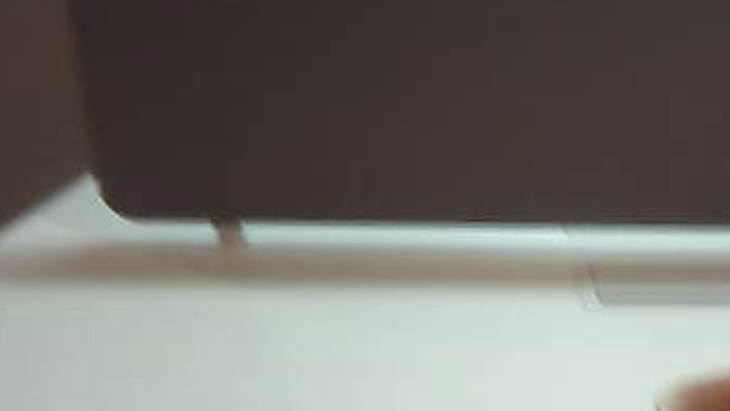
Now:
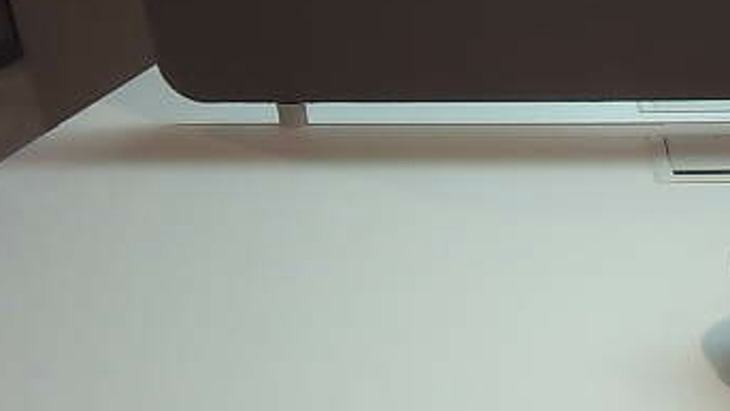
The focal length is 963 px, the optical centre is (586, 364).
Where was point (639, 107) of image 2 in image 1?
[568, 234]
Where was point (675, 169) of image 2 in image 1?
[600, 297]
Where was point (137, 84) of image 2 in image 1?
[71, 196]
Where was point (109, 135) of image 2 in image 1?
[52, 253]
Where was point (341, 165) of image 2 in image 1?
[280, 286]
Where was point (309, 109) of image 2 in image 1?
[246, 229]
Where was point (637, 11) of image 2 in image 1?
[566, 150]
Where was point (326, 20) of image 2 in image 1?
[271, 149]
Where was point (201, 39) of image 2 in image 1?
[146, 162]
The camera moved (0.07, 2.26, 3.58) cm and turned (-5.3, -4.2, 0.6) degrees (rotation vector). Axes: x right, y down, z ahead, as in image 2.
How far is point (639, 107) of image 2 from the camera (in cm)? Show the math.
In image 1: (568, 234)
Lens distortion: small
Without the rotation = (568, 234) rotated by (5.3, 4.2, -0.6) degrees = (637, 141)
Disparity in y = 141 - 107 = 34 px
Pixels from centre = 141 - 364 = -223 px
Depth = (focal length * move down - pixels from centre * move ahead) / disparity = (963 * 2.26 - (-223) * 3.58) / 34 = (2176.38 - (-798.34)) / 34 = 2974.72 / 34 = 87.5 cm
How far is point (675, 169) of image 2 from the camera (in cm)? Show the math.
In image 1: (600, 297)
Lens distortion: small
Without the rotation = (600, 297) rotated by (5.3, 4.2, -0.6) degrees = (670, 206)
Disparity in y = 206 - 169 = 37 px
Pixels from centre = 206 - 364 = -158 px
Depth = (focal length * move down - pixels from centre * move ahead) / disparity = (963 * 2.26 - (-158) * 3.58) / 37 = (2176.38 - (-565.64)) / 37 = 2742.02 / 37 = 74.1 cm
